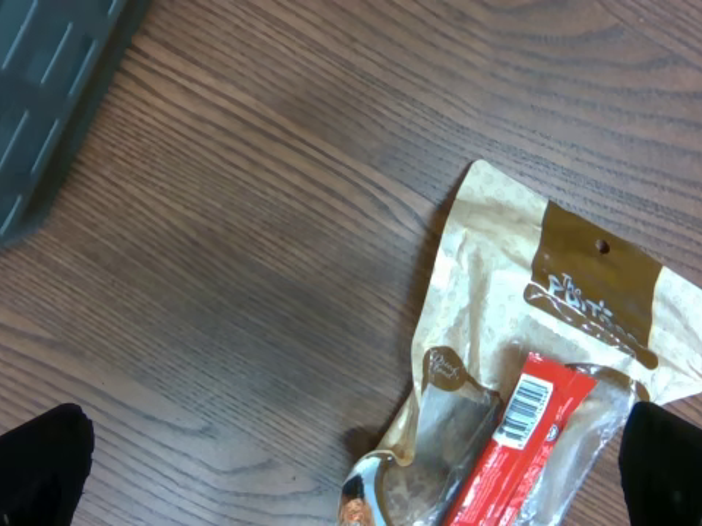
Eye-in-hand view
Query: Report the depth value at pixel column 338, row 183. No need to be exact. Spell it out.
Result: twenty-four centimetres
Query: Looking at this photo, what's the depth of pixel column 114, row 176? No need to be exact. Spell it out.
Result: twenty-four centimetres
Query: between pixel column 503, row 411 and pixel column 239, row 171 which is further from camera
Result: pixel column 239, row 171
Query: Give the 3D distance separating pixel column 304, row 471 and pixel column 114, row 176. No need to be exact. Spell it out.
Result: nineteen centimetres
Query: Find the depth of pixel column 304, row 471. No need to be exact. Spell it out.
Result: twenty-six centimetres
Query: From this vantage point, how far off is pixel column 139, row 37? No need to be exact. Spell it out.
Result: twenty-four centimetres
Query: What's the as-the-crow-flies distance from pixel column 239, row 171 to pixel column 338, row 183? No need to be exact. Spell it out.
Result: five centimetres
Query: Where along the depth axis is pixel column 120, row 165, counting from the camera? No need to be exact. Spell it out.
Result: twenty-four centimetres
